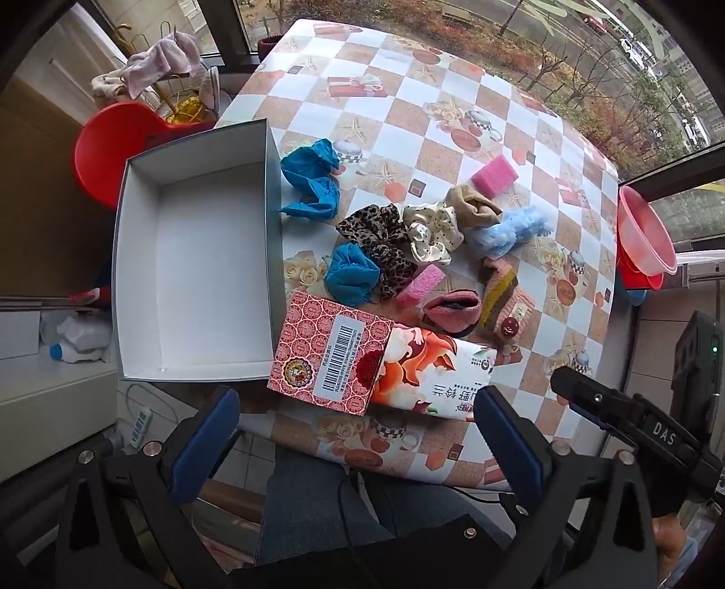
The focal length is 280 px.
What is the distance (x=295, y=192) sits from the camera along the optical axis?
346mm

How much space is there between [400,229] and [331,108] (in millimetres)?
229

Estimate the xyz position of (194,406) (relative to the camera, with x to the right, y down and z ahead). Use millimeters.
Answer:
(-232, 139, 335)

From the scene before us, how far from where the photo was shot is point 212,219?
0.336 m

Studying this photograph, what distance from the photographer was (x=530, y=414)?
0.365 m

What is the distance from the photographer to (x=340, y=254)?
0.302 meters

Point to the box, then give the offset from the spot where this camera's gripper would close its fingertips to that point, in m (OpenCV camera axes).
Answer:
[195, 267], offset (-0.219, -0.092, 0.203)

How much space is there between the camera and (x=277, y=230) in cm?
31.3

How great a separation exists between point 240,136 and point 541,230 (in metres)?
0.412

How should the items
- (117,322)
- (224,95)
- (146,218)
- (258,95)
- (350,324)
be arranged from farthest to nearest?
(224,95)
(258,95)
(146,218)
(117,322)
(350,324)

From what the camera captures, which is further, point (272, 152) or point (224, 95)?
point (224, 95)

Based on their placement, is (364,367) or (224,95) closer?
(364,367)

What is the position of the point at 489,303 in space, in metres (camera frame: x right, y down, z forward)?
(0.176, -0.008, 0.337)

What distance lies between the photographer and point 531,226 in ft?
1.028

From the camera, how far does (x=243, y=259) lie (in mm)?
339

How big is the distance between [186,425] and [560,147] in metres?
0.652

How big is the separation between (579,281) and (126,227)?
2.295 feet

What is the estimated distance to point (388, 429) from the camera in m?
0.347
